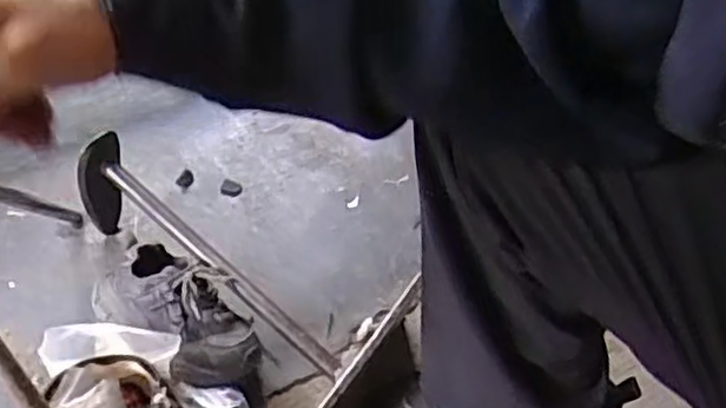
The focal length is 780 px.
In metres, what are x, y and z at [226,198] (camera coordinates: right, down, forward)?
(-0.169, -0.007, 0.961)

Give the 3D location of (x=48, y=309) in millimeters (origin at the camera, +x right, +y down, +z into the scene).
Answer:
(-352, 118, 870)

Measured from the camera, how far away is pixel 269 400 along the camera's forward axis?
79.9cm

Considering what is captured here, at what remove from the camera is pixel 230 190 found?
96.9cm

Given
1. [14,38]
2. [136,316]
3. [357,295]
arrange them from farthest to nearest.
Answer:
[357,295] → [136,316] → [14,38]

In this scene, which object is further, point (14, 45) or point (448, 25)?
point (448, 25)

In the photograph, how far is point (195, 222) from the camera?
934 mm

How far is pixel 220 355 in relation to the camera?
2.532ft

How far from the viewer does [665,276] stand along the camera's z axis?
444 mm

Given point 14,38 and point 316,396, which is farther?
point 316,396

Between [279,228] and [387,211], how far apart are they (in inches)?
5.17

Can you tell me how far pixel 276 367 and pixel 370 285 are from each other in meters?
0.139

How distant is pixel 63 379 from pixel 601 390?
0.467 meters

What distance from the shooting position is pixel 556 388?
0.654 metres

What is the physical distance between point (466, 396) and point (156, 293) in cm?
32.0

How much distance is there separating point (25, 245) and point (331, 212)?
1.180ft

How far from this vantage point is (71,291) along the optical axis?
88.9cm

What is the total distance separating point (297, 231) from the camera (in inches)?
36.82

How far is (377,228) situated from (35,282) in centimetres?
39.7

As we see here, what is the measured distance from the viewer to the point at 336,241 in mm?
922

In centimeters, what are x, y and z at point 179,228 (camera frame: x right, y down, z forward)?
(-19.2, 2.5, 81.4)

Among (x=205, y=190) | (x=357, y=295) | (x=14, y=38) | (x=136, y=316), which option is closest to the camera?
(x=14, y=38)

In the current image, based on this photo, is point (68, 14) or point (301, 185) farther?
point (301, 185)
